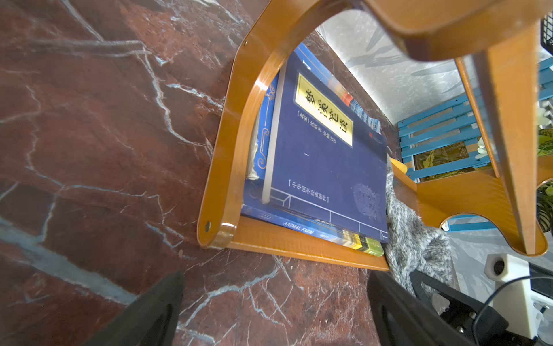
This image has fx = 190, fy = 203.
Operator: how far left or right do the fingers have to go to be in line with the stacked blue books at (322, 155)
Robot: Right: 4.3 cm.
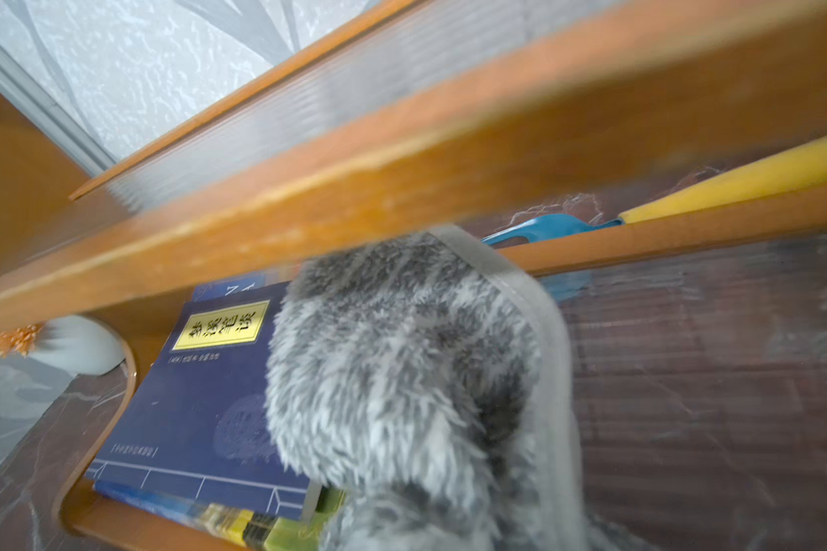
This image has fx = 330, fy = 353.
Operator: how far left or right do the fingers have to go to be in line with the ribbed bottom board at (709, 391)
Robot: Right: 12.8 cm.
